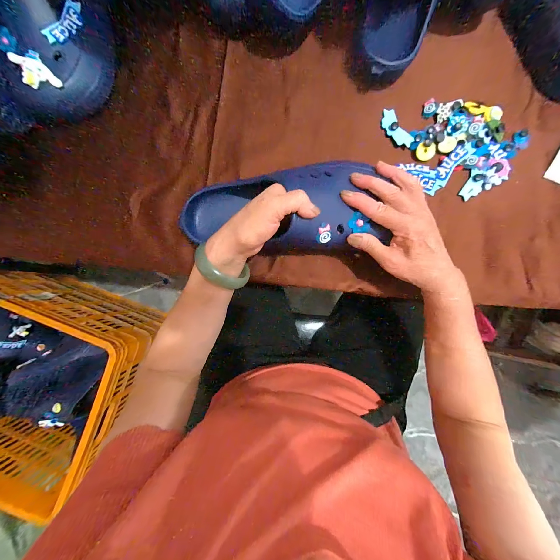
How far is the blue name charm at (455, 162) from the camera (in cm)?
32.3
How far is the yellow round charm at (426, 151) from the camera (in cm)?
32.6
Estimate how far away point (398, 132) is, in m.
0.329
